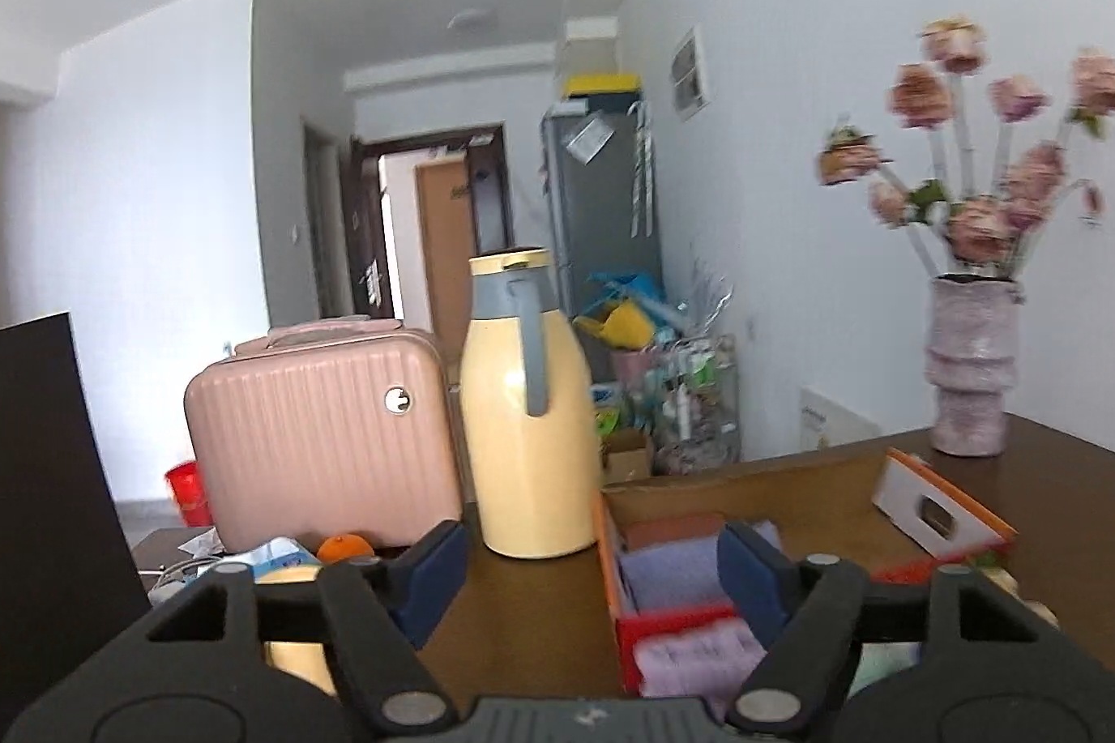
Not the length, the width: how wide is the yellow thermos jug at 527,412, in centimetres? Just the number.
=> 12.9
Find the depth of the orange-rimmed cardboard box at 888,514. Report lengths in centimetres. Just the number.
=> 58.6
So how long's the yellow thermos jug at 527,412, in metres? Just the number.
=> 0.305
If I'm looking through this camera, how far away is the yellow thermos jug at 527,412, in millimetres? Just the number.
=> 563
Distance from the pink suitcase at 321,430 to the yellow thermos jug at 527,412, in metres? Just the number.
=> 0.224
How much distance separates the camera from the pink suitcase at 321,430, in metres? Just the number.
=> 0.585
